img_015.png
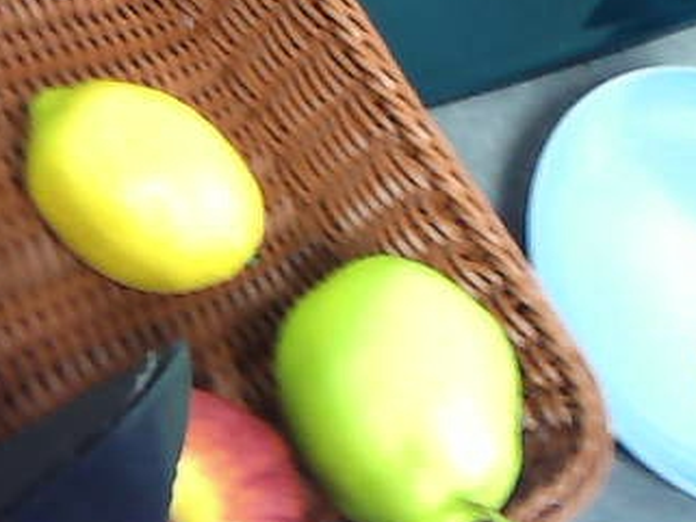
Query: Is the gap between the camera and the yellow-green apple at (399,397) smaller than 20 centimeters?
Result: No.
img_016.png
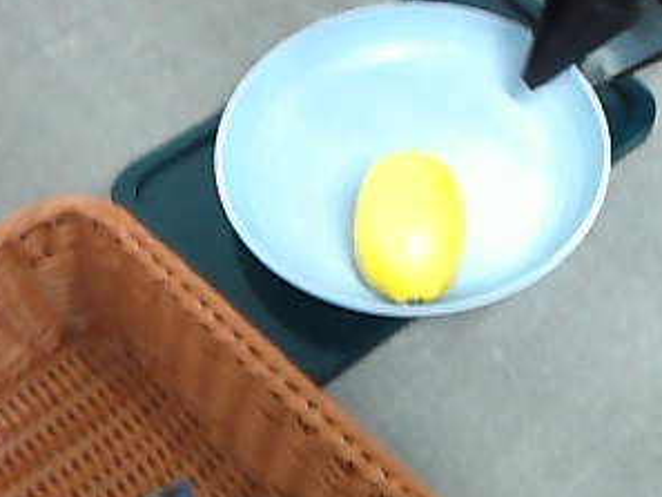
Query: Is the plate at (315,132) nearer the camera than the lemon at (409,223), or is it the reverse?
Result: The lemon.
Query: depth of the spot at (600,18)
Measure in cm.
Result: 49.6 centimeters.
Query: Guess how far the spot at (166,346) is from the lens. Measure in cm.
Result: 47.1 centimeters.
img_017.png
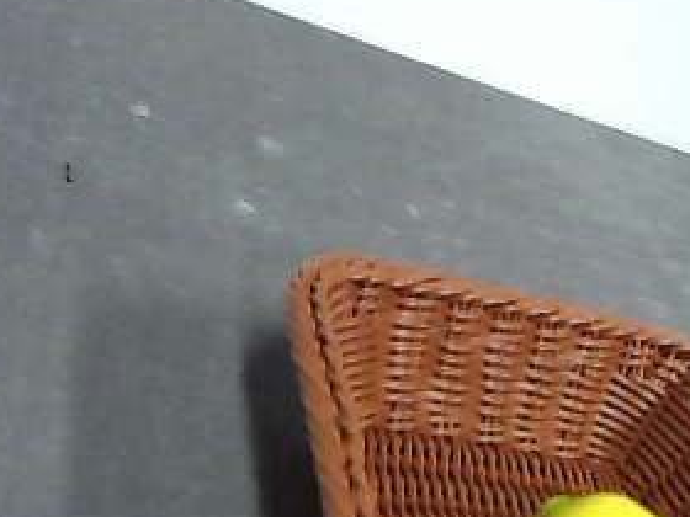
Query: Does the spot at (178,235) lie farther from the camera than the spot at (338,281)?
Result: Yes.
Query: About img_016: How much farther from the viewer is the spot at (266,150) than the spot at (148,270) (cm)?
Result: 9.6 centimeters.
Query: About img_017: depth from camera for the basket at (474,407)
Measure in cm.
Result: 43.7 centimeters.
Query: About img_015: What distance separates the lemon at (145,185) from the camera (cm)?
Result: 29.8 centimeters.
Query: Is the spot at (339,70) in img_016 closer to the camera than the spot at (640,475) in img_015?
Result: No.
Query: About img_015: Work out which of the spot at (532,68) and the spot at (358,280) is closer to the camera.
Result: The spot at (358,280).
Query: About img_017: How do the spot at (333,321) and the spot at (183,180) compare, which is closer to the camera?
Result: The spot at (333,321).
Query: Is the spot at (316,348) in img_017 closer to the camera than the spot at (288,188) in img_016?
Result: Yes.
